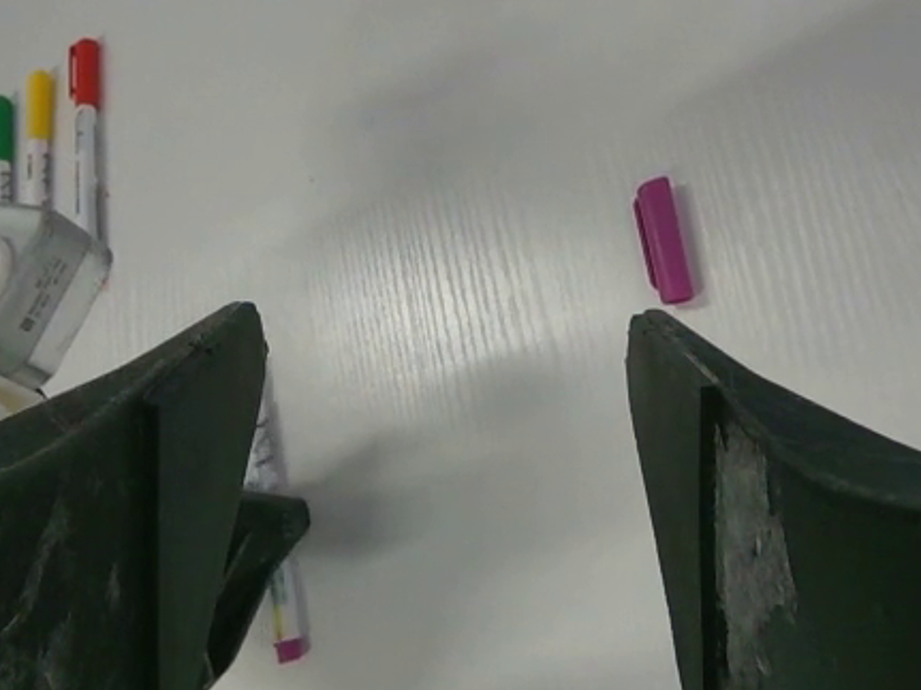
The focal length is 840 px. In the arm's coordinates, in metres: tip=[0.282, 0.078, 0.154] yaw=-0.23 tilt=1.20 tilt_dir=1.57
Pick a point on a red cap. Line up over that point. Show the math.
Red cap: pixel (84, 58)
Where the gripper would land: (691, 377)
Error right in the image: about -0.315 m
Error up in the image: about 0.178 m
Image right, in the arm's axes = (cos(yaw), sin(yaw)) = (cos(-0.23), sin(-0.23)) = (0.974, -0.228)
Image up, in the arm's axes = (-sin(yaw), cos(yaw)) = (0.228, 0.974)
Move = error right * image right + error up * image up = -0.315 * (0.974, -0.228) + 0.178 * (0.228, 0.974) = (-0.266, 0.245) m
New position = tip + move = (0.282, 0.078) + (-0.266, 0.245) = (0.016, 0.323) m
Distance to move = sqrt((-0.266)^2 + 0.245^2) = 0.362 m
Already lined up (within 0.02 m)? 0.362 >= 0.02, so no
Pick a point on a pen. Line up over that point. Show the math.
Pen: pixel (41, 137)
Where the gripper would land: (691, 377)
Error right in the image: about -0.350 m
Error up in the image: about 0.141 m
Image right, in the arm's axes = (cos(yaw), sin(yaw)) = (cos(-0.23), sin(-0.23)) = (0.974, -0.228)
Image up, in the arm's axes = (-sin(yaw), cos(yaw)) = (0.228, 0.974)
Move = error right * image right + error up * image up = -0.350 * (0.974, -0.228) + 0.141 * (0.228, 0.974) = (-0.309, 0.217) m
New position = tip + move = (0.282, 0.078) + (-0.309, 0.217) = (-0.027, 0.295) m
Distance to move = sqrt((-0.309)^2 + 0.217^2) = 0.378 m
Already lined up (within 0.02 m)? 0.378 >= 0.02, so no
